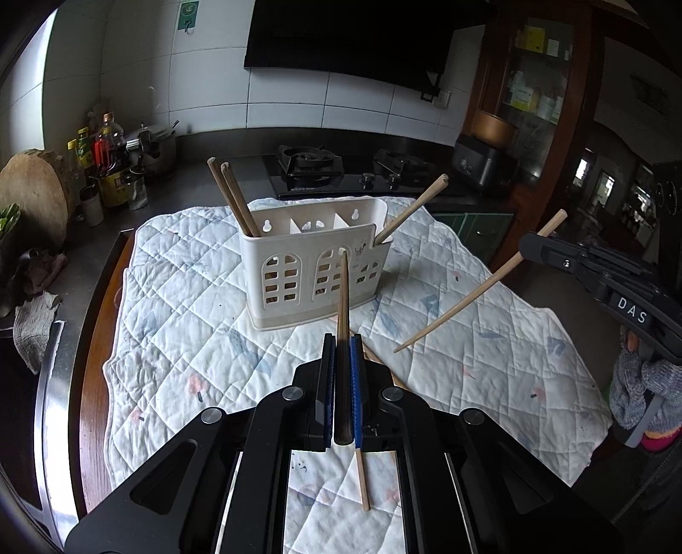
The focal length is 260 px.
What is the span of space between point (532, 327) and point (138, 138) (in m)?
1.10

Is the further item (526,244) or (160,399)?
(160,399)

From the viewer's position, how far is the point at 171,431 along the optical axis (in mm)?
200

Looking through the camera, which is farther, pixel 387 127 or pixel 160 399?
pixel 387 127

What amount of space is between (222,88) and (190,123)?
18.6 cm

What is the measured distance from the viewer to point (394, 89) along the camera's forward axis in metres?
0.99

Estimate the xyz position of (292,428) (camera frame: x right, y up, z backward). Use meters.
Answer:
(-0.016, -0.047, -0.070)

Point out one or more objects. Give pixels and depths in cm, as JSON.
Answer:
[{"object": "white holder", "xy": [316, 273], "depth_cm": 30.0}]

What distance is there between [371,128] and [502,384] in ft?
3.84

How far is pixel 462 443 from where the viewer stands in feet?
0.20

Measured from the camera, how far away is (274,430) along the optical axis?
6.2 centimetres

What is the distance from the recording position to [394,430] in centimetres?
6.9

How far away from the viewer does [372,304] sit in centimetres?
39.5

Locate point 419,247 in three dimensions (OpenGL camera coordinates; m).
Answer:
(0.161, 0.060, -0.543)

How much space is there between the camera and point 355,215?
352 millimetres

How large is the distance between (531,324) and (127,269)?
2.400 ft

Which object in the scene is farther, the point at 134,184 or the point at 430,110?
the point at 430,110

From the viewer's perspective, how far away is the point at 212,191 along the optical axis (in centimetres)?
66.5
